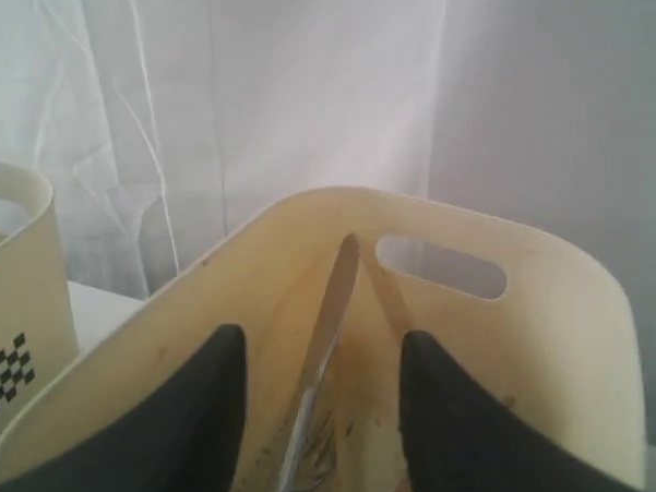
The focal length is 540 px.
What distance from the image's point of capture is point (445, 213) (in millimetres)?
282

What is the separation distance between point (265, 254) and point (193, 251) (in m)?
0.211

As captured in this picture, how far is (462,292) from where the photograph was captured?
30.9 cm

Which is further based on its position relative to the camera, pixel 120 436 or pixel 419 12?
pixel 419 12

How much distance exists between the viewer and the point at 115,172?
1.562ft

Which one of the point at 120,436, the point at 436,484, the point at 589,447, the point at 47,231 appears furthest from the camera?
the point at 47,231

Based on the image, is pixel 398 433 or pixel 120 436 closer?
pixel 120 436

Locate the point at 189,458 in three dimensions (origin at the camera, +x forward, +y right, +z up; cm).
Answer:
(7.1, -1.8, -2.7)

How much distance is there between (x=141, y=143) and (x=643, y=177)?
370 millimetres

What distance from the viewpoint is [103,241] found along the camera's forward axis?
0.534 meters

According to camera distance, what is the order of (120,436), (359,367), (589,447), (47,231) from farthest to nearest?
(359,367)
(47,231)
(589,447)
(120,436)

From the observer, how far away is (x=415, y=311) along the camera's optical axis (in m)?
0.335

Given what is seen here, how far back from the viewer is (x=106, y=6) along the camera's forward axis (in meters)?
0.381

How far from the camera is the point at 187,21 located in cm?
37.2

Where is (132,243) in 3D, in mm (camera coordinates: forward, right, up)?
(523, -189, 2)

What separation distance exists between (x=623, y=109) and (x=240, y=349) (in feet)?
0.974

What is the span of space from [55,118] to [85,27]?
9.7cm

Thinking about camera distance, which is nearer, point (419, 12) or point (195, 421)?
point (195, 421)

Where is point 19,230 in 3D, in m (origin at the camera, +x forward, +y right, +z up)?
(0.279, -0.160, 0.008)

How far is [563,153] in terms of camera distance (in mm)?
338

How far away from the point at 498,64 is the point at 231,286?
0.673 feet

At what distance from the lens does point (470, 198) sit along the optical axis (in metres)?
0.378

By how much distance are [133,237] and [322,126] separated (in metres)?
0.238
